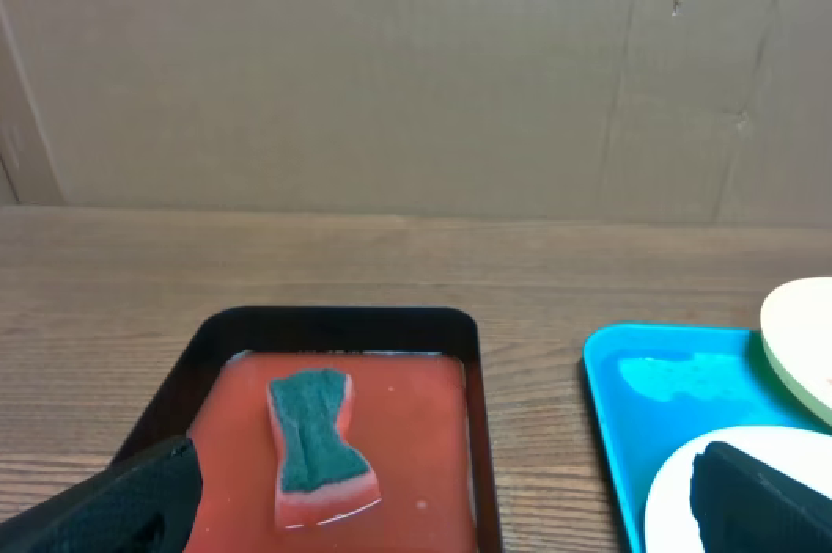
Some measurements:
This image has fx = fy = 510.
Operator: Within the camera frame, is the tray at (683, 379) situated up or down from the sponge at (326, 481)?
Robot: up
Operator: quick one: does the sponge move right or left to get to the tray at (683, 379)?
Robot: right
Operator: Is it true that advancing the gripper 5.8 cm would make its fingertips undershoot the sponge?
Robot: yes
